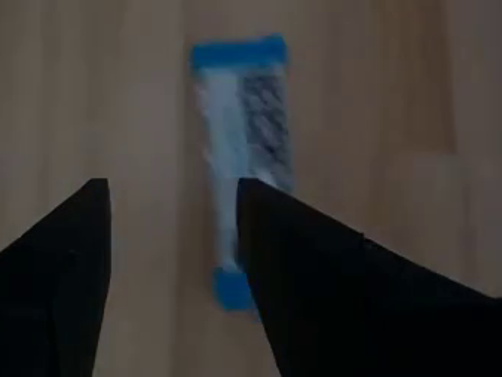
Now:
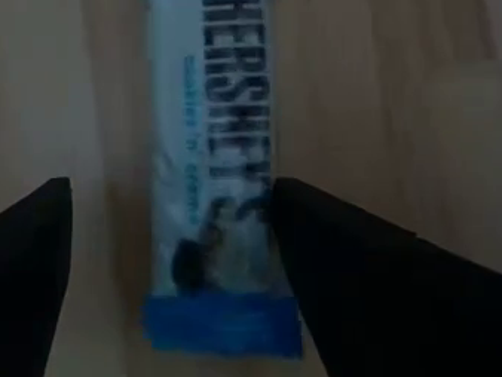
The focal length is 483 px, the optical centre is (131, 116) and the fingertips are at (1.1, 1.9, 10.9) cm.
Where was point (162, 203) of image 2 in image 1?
[222, 213]
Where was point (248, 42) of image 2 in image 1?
[273, 106]
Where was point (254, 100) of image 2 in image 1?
[279, 142]
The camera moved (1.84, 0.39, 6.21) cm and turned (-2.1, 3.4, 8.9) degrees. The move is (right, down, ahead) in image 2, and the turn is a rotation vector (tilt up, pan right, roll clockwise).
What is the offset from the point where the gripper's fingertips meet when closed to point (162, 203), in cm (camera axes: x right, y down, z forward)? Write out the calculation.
In image 1: (222, 213)
Lens distortion: small
Corrected for the turn = (222, 213) rotated by (2.1, -3.4, -8.9) degrees = (205, 181)
Shift in x = 205 − 162 = 43 px
Pixels from centre = 205 − 131 = 74 px
Depth = (focal length × move right − pixels from centre × move ahead) ÷ shift = (483 × 1.84 − 74 × 6.21) ÷ 43 = (888.72 − 459.54) ÷ 43 = 429.18 ÷ 43 = 10.0 cm
Right of the camera = (x − centre x) × depth ÷ focal length = (162 − 131) × 10.0 ÷ 483 = 0.6 cm
Down from the camera = (y − centre y) × depth ÷ focal length = (203 − 116) × 10.0 ÷ 483 = 1.8 cm
From the fingertips = (right, down, depth) − fingertips = (0.6, 1.8, 10.0) − (1.1, 1.9, 10.9) = (-0.5, -0.1, -0.9) cm
Between the fingers? yes
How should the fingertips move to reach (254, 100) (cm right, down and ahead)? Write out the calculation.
In image 1: (279, 142)
Lens distortion: too large to triangulate
Depth ≈ 10.8 cm
Right of the camera = (x − centre x) × depth ÷ focal length = (254 − 131) × 10.8 ÷ 483 = 2.8 cm
Down from the camera = (y − centre y) × depth ÷ focal length = (100 − 116) × 10.8 ÷ 483 = -0.4 cm
From the fingertips = (right, down, depth) − fingertips = (2.8, -0.4, 10.8) − (1.1, 1.9, 10.9) = (1.7, -2.3, -0.1) cm
Between the fingers? no
